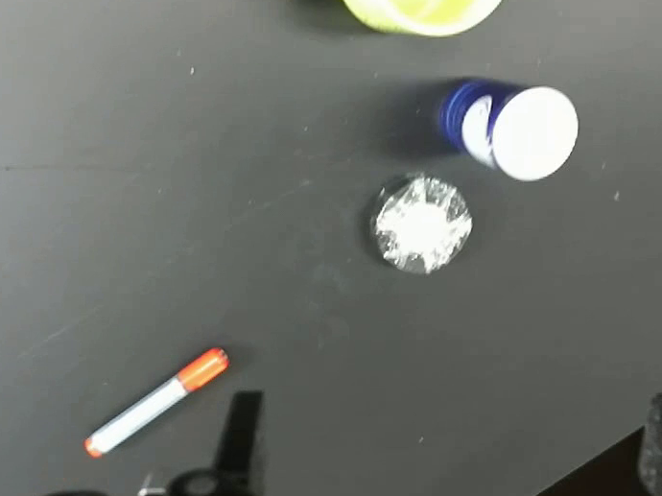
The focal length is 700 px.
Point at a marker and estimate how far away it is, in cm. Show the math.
Pixel: (211, 364)
Opposite edges: (86, 451), (225, 354)
Apparent size = √((225 − 86)² + (451 − 354)²) = 169 px
True size ≈ 13.6 cm
Depth = focal length × true size ÷ apparent size = 700 × 13.6 ÷ 169 = 56.3 cm
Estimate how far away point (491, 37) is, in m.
0.499
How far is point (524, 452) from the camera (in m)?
0.655
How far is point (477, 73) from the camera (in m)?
0.507
